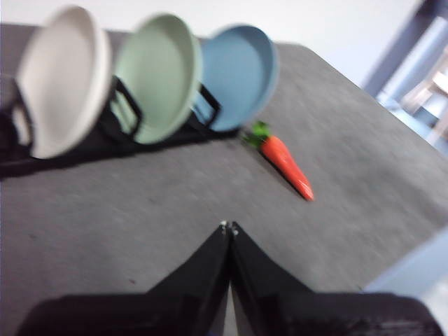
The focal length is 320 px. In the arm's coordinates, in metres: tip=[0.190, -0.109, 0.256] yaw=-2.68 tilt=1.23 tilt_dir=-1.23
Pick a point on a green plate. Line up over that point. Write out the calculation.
Green plate: pixel (159, 64)
Spot straight below the gripper: below the picture
Error right in the picture ~ -0.074 m
Error up in the picture ~ 0.412 m
Picture right, in the arm's axes = (cos(yaw), sin(yaw)) = (cos(-2.68), sin(-2.68)) = (-0.895, -0.445)
Picture up, in the arm's axes = (-sin(yaw), cos(yaw)) = (0.445, -0.895)
Move = error right * picture right + error up * picture up = -0.074 * (-0.895, -0.445) + 0.412 * (0.445, -0.895) = (0.250, -0.336) m
New position = tip + move = (0.190, -0.109) + (0.250, -0.336) = (0.440, -0.445) m
Length of the move = sqrt(0.250**2 + (-0.336)**2) = 0.419 m
Lined up already (within 0.02 m)? 0.419 >= 0.02, so no
